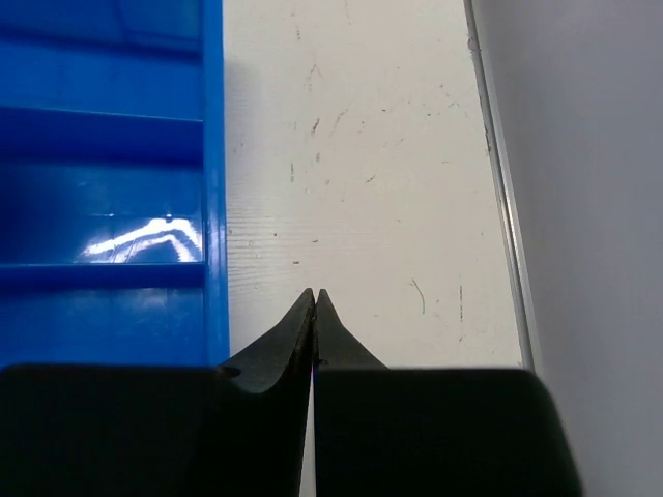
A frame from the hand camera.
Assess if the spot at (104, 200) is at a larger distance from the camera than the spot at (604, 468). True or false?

false

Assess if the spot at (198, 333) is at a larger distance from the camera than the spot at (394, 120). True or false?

false

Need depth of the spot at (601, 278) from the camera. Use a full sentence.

The depth of the spot at (601, 278) is 13.3 in.

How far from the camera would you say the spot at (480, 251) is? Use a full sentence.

The depth of the spot at (480, 251) is 13.7 in.

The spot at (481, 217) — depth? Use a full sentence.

The estimated depth of the spot at (481, 217) from the camera is 13.9 in.

